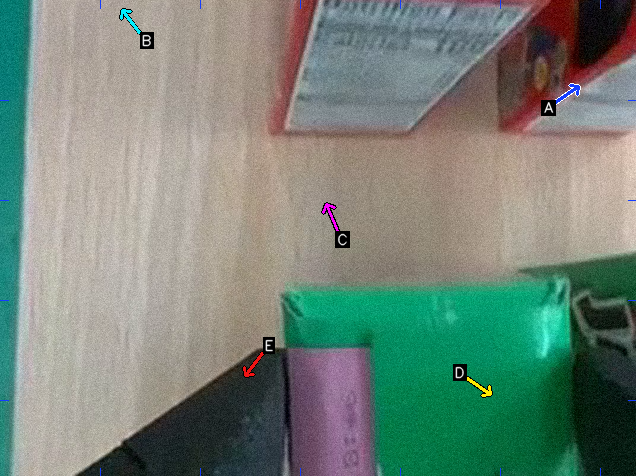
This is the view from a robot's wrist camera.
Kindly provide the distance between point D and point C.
It comes to 13 centimetres.
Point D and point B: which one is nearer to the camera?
point D
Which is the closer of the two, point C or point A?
Point A is closer to the camera.
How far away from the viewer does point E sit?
10 centimetres or so.
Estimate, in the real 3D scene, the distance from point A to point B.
The distance is about 13 centimetres.
